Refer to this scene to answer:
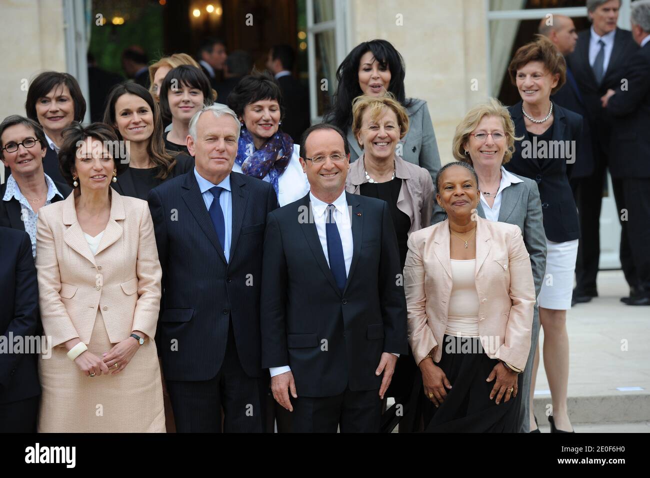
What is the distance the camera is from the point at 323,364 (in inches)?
314

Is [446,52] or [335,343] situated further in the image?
[446,52]

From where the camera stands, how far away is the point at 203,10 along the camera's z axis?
2997 cm

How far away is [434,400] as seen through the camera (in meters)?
8.62

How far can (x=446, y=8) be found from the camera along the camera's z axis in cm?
1609

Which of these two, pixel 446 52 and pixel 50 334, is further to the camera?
pixel 446 52

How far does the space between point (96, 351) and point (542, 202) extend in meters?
3.59

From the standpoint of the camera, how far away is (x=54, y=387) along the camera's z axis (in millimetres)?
7895

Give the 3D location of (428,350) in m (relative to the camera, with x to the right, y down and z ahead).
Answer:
(0.53, 0.58, 8.45)

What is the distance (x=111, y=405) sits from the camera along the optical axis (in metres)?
8.01

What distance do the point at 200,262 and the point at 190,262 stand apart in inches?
2.1

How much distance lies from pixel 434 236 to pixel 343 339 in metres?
0.94

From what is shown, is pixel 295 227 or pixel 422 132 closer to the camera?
pixel 295 227

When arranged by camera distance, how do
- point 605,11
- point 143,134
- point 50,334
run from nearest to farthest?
1. point 50,334
2. point 143,134
3. point 605,11

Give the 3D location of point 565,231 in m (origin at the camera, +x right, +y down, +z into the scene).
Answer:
(1.51, -0.04, 10.23)

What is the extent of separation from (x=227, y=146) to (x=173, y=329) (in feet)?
3.23

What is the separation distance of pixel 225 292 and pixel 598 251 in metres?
8.58

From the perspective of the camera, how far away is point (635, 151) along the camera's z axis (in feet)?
50.1

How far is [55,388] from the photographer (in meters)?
7.89

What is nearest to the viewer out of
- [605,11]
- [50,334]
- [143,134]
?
[50,334]

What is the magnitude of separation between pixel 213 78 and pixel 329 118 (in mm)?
10572

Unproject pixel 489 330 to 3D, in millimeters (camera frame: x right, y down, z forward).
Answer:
(848, 470, 8414)

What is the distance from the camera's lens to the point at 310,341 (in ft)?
26.2
